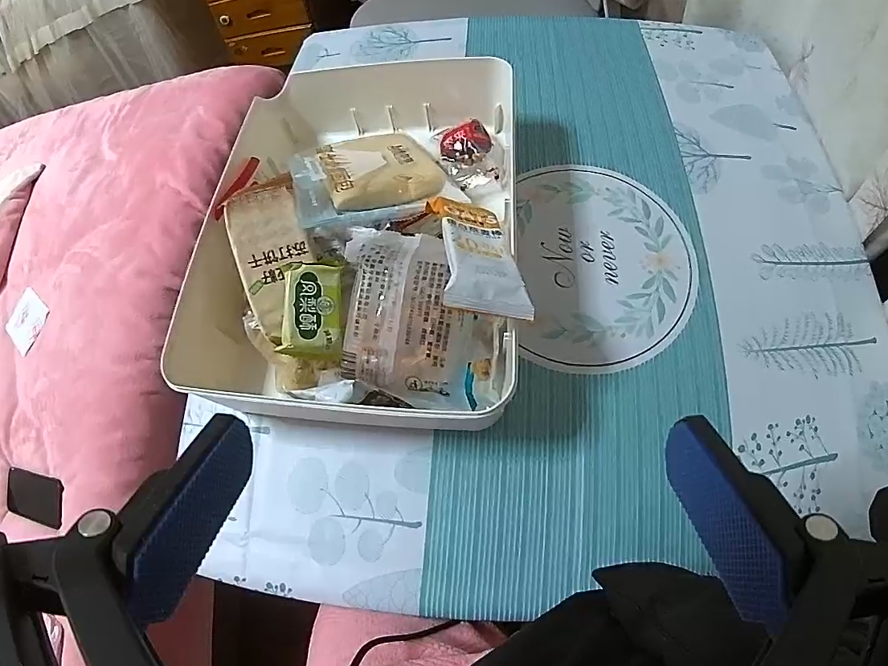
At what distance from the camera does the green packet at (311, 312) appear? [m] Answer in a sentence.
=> From the lens, the green packet at (311, 312) is about 0.328 m away.
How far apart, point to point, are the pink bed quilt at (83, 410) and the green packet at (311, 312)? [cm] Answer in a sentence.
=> The distance separating the pink bed quilt at (83, 410) and the green packet at (311, 312) is roughly 47.9 cm.
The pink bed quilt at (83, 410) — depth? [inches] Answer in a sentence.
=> The range from the camera to the pink bed quilt at (83, 410) is 20.6 in.
